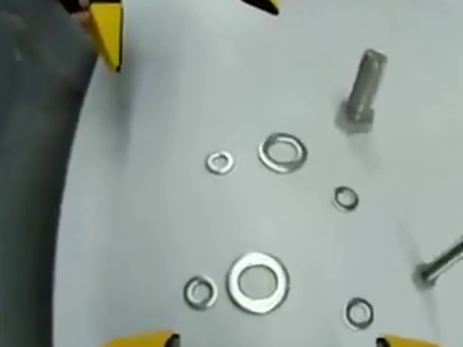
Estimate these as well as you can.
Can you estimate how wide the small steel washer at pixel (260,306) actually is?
approximately 0.036 m

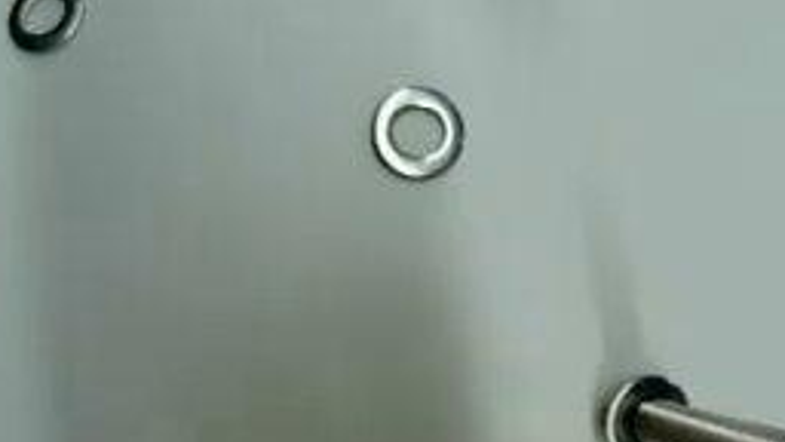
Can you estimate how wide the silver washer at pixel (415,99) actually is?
approximately 0.019 m

